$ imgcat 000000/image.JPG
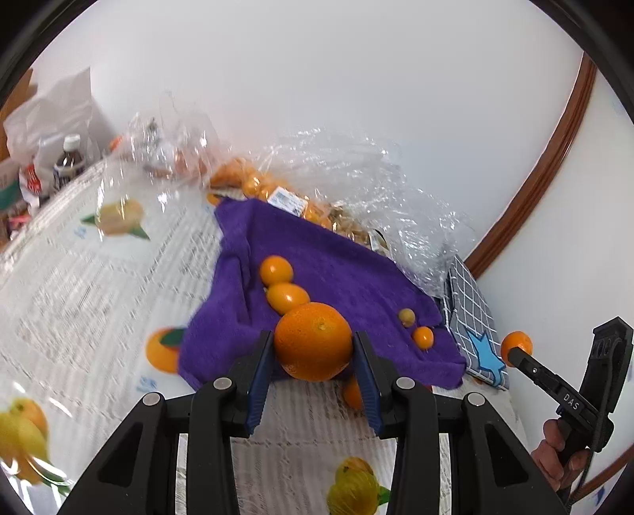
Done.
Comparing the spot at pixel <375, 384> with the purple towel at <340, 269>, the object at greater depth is the purple towel at <340, 269>.
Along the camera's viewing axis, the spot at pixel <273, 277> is 23.8 centimetres out.
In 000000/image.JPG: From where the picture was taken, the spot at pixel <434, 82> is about 35.3 centimetres away.
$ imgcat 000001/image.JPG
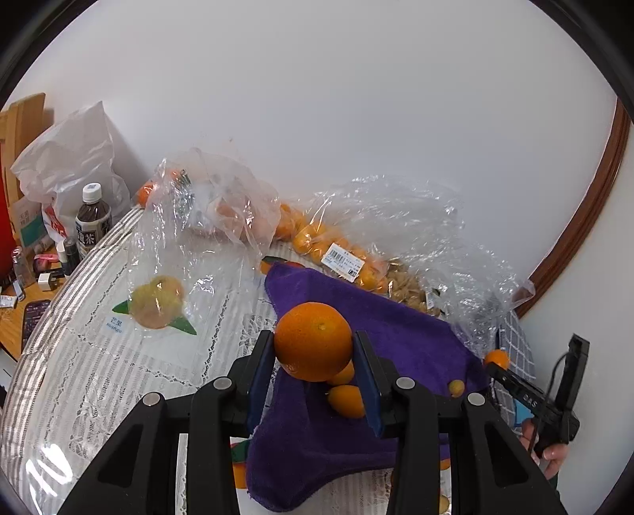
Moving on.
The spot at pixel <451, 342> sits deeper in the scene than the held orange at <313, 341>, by 24.5 centimetres.
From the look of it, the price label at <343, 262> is 36.5 centimetres from the camera.
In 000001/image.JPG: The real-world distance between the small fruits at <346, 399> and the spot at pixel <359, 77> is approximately 43.6 centimetres.
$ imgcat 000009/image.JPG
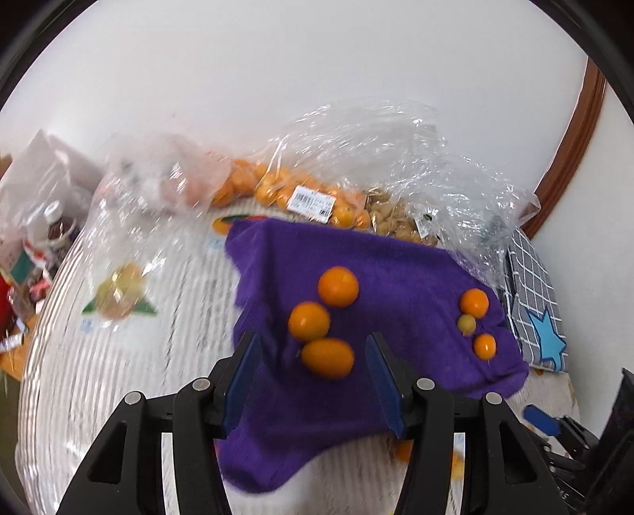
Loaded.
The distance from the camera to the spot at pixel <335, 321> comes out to 23.4 centimetres.
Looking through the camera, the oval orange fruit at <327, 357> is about 18.1 centimetres away.
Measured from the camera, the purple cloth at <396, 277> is 29.9 centimetres away.
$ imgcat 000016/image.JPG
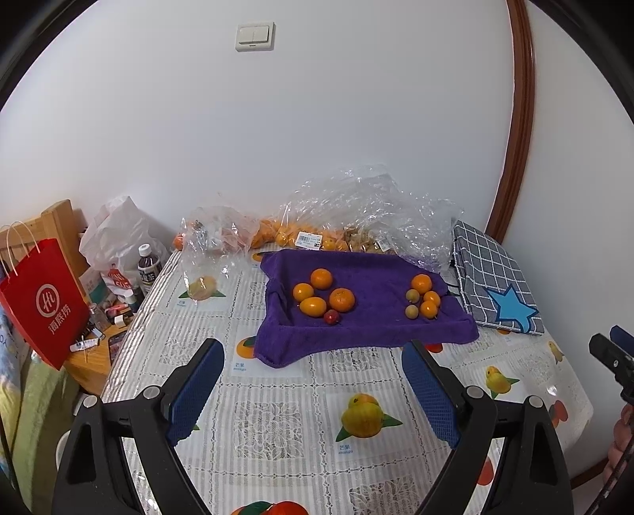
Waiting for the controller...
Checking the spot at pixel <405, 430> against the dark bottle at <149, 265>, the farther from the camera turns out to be the dark bottle at <149, 265>.
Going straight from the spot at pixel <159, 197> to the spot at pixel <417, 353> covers 71.8 centimetres.
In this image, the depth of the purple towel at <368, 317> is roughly 40.2 centimetres.
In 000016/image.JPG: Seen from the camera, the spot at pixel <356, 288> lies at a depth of 46.3 centimetres.
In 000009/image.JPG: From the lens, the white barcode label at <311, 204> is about 31.9 centimetres away.
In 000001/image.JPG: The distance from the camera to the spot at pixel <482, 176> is 38.0 centimetres.
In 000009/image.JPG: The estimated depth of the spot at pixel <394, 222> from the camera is 33.9 centimetres.
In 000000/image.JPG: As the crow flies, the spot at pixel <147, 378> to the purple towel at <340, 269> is 29.2 centimetres.
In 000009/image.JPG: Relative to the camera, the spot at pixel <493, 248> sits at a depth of 32.5 centimetres.
